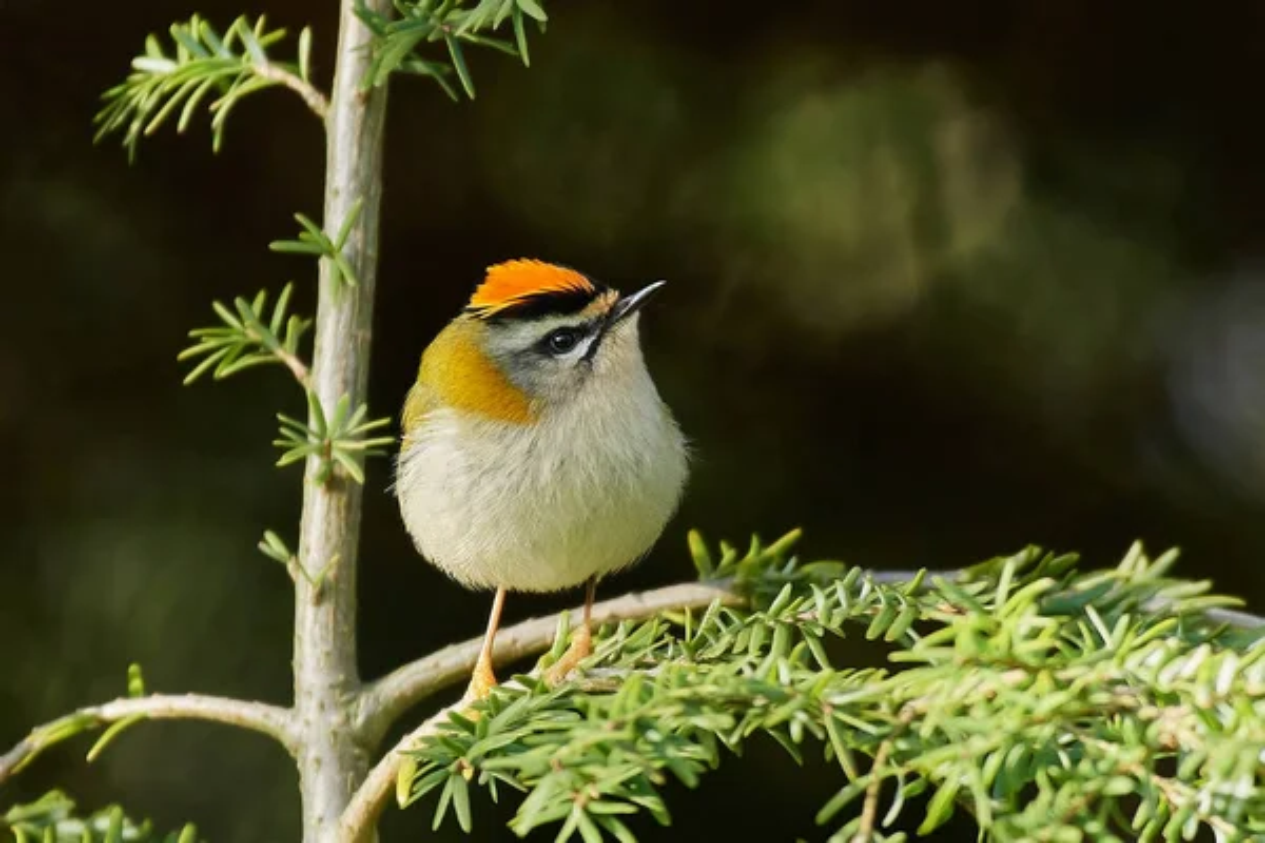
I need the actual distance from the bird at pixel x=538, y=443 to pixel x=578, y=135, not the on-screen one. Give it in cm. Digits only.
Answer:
10.0
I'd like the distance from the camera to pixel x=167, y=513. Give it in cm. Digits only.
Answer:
46.9
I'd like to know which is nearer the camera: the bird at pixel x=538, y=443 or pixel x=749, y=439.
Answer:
bird at pixel x=538, y=443
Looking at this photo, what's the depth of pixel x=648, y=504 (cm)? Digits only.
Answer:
38.5
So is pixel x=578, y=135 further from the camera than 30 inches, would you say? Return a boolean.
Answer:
False
